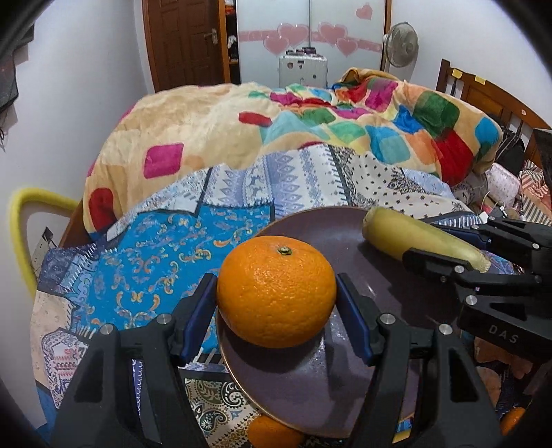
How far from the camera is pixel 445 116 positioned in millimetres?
416

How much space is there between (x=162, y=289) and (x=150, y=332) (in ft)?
0.388

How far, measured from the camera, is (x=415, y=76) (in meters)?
1.187

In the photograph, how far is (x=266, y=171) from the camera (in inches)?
13.30

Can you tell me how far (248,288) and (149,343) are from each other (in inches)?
1.92

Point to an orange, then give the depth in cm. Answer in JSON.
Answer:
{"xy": [276, 289], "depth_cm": 8.9}

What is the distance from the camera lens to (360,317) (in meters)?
0.075

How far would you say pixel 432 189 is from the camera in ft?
1.319

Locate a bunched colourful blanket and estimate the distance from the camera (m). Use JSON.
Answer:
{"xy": [311, 117], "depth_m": 0.520}

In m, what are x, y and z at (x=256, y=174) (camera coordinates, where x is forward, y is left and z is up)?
(0.339, 0.033, 0.078)

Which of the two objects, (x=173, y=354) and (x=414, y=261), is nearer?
(x=173, y=354)

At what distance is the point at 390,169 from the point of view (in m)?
0.320

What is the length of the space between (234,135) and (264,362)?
1.311ft

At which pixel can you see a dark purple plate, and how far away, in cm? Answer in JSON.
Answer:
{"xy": [345, 238], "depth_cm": 18.7}

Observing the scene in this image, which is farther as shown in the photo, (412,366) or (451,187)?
(451,187)

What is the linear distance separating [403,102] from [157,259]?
31.00 inches

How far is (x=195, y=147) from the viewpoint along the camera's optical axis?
1.260 feet

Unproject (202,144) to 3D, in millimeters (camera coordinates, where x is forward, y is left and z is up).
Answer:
(387, 149, 156)

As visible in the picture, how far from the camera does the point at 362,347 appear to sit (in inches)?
2.59

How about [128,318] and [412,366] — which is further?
[128,318]
